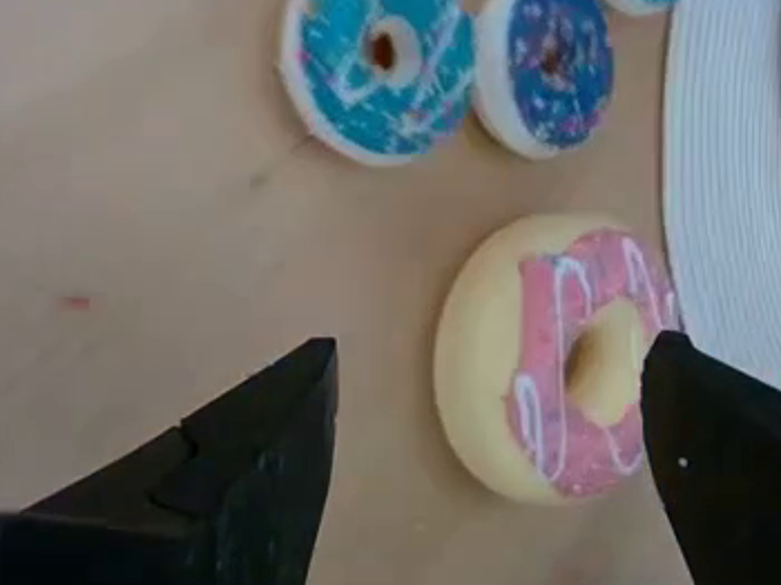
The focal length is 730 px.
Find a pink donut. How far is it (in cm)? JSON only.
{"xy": [554, 391], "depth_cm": 18.3}
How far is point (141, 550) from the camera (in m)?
0.043
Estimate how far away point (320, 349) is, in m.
0.098
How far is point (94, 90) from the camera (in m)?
0.136
